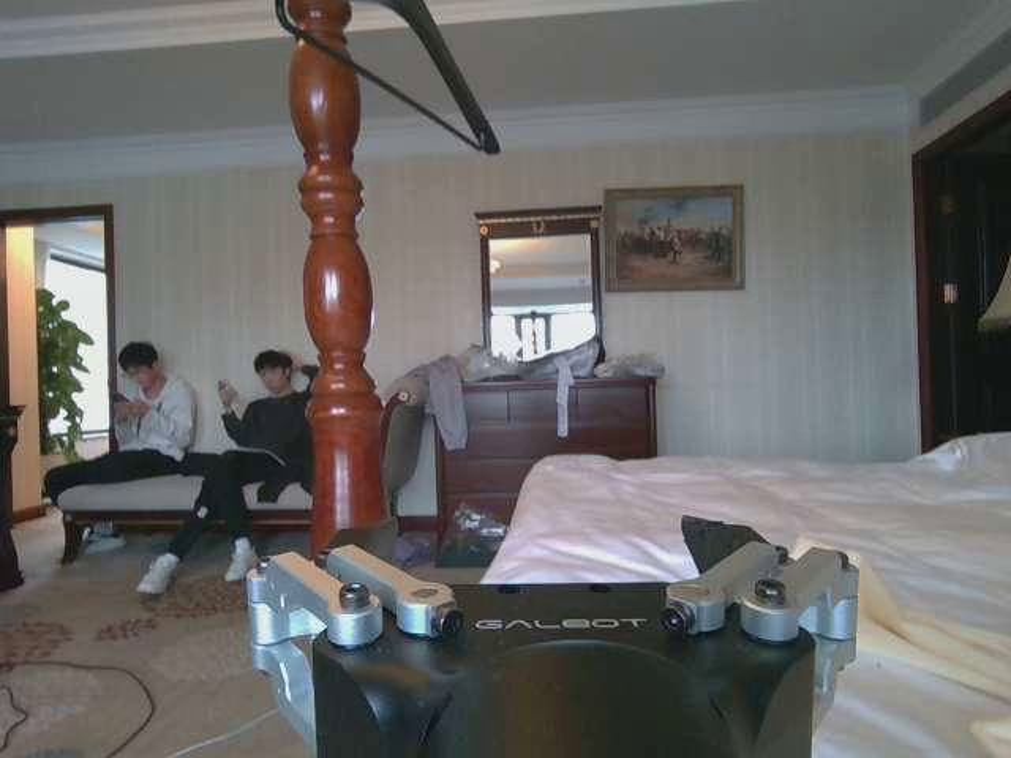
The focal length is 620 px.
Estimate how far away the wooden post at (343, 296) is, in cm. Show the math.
Real size: about 7.6 cm
Endpoints: (304, 298), (372, 295)
Size in the image = sqrt((372 - 304)^2 + (298 - 295)^2) = 68 px
Depth = focal length * real size / size in the image = 620 * 7.6 / 68 = 69.3 cm
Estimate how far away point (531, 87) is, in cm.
343.9
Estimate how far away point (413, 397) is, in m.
3.087
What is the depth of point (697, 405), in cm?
365.8
